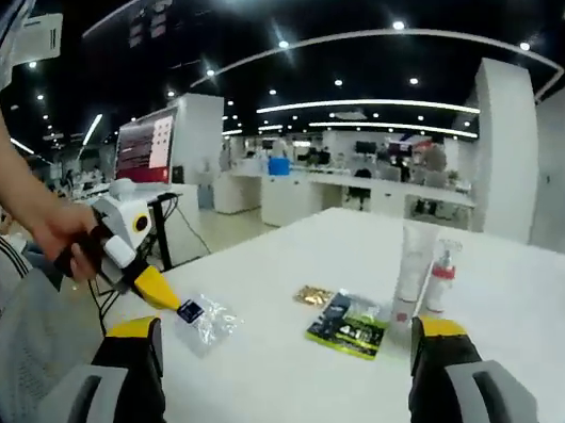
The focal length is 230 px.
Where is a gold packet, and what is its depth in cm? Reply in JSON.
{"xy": [313, 296], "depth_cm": 43.9}
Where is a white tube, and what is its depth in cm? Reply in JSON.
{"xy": [413, 263], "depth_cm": 28.1}
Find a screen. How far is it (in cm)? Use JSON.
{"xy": [144, 146], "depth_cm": 56.6}
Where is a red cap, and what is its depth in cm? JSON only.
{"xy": [439, 273], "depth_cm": 26.1}
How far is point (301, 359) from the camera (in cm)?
28.1
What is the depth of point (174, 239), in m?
1.973
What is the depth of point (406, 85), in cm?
338.6
